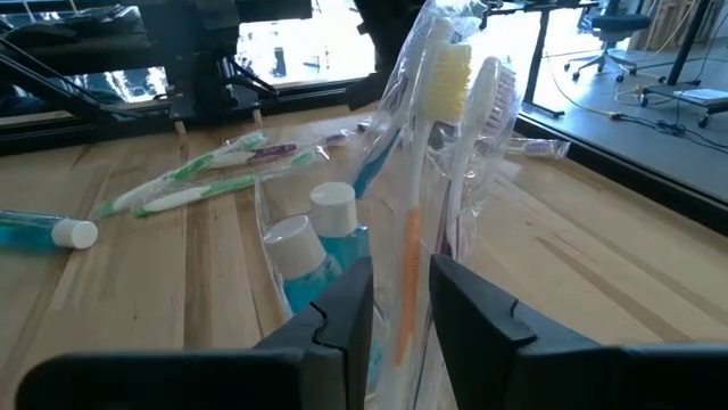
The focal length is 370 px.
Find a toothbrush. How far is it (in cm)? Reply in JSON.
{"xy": [248, 141], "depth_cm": 43.8}
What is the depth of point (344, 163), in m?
0.422
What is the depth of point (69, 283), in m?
0.271
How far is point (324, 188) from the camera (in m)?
0.188
